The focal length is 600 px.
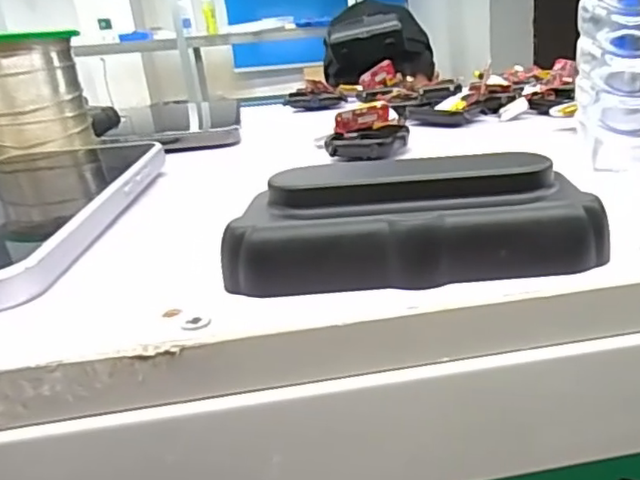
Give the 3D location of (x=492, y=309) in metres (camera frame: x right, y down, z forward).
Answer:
(0.046, 0.018, 0.153)

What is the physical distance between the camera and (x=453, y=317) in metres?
0.154

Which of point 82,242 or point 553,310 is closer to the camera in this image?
point 553,310

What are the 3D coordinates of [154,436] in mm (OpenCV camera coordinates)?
(-39, 49, 157)

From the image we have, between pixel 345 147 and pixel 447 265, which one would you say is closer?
pixel 447 265

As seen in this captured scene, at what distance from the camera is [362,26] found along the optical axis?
0.793 meters

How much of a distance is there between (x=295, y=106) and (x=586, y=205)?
34.7cm

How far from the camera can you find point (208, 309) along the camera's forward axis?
0.168 metres

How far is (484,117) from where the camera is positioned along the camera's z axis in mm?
371

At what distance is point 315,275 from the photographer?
167mm

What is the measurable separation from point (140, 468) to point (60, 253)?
0.077m

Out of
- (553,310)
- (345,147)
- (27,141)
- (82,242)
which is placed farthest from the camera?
(27,141)

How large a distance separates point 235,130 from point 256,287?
0.221 metres

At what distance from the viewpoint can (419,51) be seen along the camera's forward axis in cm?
88.6

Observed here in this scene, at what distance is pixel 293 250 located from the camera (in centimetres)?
16.6

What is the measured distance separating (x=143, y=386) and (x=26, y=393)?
2.6 cm

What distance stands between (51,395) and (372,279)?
82 mm

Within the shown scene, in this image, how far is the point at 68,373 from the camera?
155 mm

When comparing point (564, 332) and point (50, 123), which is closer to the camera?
point (564, 332)

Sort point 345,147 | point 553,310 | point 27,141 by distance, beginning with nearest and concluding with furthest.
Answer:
point 553,310 → point 345,147 → point 27,141

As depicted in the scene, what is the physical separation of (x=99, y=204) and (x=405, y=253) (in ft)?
0.426

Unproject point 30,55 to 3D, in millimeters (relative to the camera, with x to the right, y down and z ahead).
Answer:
(-151, -99, 361)

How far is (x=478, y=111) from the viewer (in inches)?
14.67
